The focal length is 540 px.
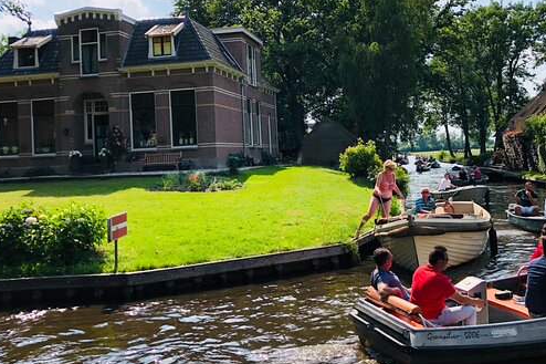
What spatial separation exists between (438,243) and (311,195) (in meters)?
8.75

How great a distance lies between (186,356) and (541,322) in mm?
5089

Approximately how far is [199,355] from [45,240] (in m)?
5.61

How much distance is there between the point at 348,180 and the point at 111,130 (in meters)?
12.3

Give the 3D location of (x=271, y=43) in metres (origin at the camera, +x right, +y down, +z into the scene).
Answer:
(-0.13, -12.03, 46.87)

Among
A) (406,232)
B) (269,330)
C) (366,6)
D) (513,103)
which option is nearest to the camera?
(269,330)

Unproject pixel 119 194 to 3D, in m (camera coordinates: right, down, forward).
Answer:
(-5.61, 0.44, 20.30)

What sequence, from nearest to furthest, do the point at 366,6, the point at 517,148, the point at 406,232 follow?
the point at 406,232
the point at 366,6
the point at 517,148

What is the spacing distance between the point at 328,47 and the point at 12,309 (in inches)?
1418

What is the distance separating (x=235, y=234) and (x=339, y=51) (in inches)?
1037

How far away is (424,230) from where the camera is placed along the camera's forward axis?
1164cm

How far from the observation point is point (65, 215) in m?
12.5

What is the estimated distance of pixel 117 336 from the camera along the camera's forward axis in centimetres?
924

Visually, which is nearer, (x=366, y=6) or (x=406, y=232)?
(x=406, y=232)

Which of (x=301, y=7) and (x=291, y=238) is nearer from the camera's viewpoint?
(x=291, y=238)

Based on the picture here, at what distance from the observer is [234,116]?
3153 cm

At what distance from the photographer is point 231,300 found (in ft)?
36.4

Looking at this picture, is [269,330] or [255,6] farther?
[255,6]

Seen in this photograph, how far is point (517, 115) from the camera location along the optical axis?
50683 millimetres

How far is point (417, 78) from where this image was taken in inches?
1466

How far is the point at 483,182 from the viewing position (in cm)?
3316

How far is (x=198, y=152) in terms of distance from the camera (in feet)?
93.0

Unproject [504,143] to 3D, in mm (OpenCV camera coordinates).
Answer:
(21339, -3560, 48792)
